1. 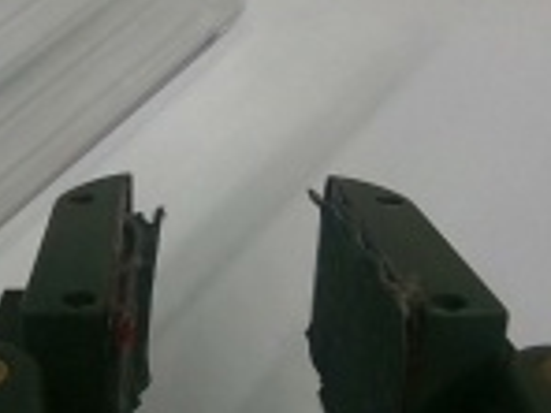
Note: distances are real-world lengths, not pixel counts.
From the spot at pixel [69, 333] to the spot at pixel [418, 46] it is 5 inches.
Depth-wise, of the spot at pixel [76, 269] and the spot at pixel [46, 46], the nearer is the spot at pixel [76, 269].
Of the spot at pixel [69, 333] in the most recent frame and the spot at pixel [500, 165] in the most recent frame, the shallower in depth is the spot at pixel [69, 333] in the most recent frame.
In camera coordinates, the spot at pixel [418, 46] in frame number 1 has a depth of 8 inches.
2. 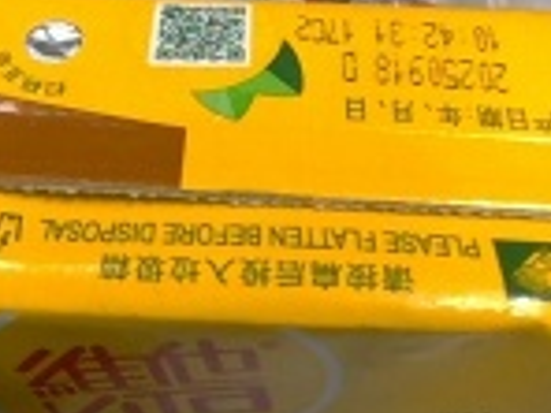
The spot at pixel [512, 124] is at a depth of 3 inches.
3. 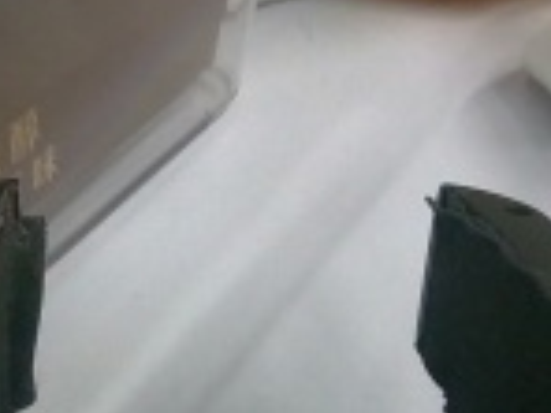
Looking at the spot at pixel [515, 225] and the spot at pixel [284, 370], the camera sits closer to the spot at pixel [515, 225].
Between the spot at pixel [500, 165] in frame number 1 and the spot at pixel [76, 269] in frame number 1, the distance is 5 inches.
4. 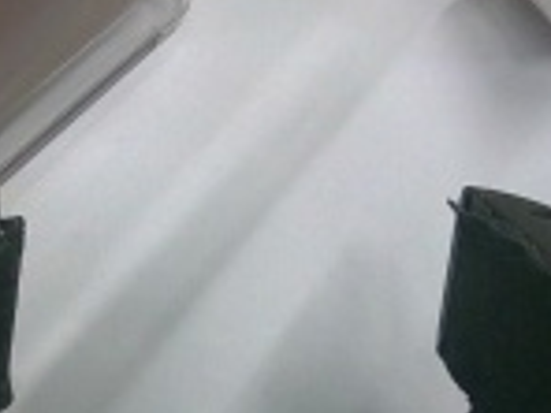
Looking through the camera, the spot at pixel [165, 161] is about 5 inches away.
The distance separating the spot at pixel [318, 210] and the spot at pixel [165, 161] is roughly 1 inch.
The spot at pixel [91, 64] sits 6 inches from the camera.
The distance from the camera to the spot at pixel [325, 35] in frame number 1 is 7 inches.
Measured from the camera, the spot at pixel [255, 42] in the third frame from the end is 3 inches away.
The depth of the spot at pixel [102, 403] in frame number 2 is 3 inches.
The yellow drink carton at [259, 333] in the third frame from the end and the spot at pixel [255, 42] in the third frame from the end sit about 1 inch from each other.
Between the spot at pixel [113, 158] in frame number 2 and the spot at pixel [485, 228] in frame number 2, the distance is 1 inch.
